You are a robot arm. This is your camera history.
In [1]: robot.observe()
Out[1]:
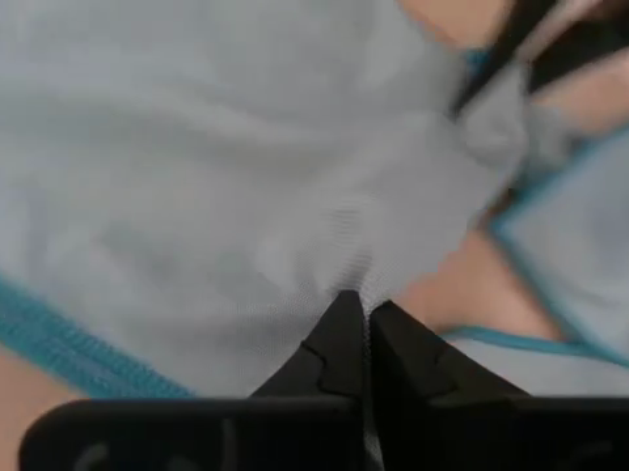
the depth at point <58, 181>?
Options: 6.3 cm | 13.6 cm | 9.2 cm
13.6 cm
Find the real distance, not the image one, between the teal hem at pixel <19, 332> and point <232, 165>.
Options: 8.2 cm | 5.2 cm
8.2 cm
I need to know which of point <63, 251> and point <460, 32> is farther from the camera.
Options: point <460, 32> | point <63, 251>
point <460, 32>
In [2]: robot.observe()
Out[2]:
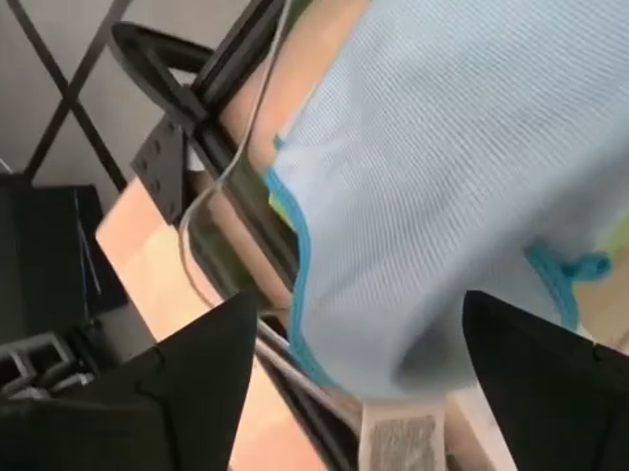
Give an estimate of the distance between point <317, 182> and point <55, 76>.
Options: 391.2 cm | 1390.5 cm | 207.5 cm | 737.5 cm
207.5 cm
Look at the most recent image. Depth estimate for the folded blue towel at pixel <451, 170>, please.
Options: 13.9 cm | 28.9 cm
13.9 cm
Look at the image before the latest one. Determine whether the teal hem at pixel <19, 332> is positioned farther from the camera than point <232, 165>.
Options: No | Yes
No
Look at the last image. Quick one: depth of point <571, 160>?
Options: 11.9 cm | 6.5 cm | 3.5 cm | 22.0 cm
11.9 cm
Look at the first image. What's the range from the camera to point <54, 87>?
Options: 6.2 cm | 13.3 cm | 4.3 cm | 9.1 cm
13.3 cm
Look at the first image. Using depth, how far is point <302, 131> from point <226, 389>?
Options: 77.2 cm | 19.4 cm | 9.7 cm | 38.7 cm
9.7 cm
